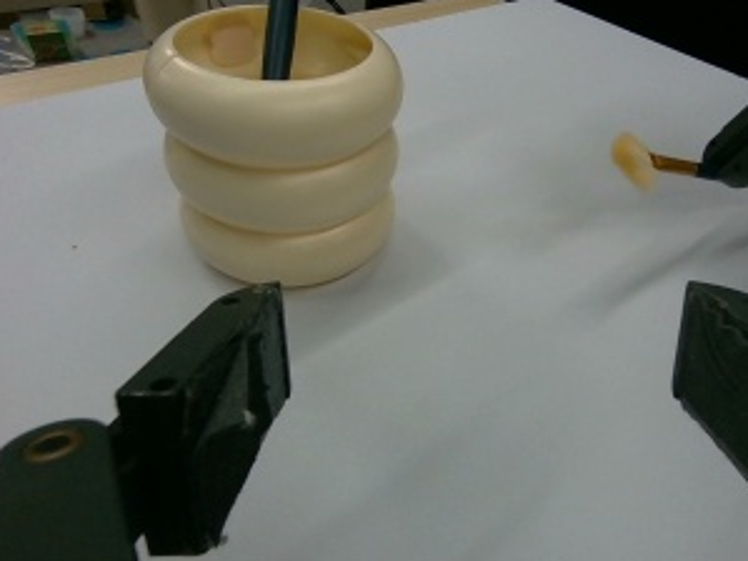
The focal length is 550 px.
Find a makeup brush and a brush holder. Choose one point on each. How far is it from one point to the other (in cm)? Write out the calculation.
Makeup brush: at (286, 8), depth ≈ 23.3 cm
Brush holder: at (278, 146), depth ≈ 19.8 cm
Offset in the image plane ≈ 6.8 cm
Depth offset = 23.3 − 19.8 = 3.5 cm
Total distance = √(offset in the image plane² + depth offset²) = √(6.8² + 3.5²) = 7.6 cm
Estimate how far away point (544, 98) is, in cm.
43.8
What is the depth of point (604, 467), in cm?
20.8
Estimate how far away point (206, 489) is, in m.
0.07
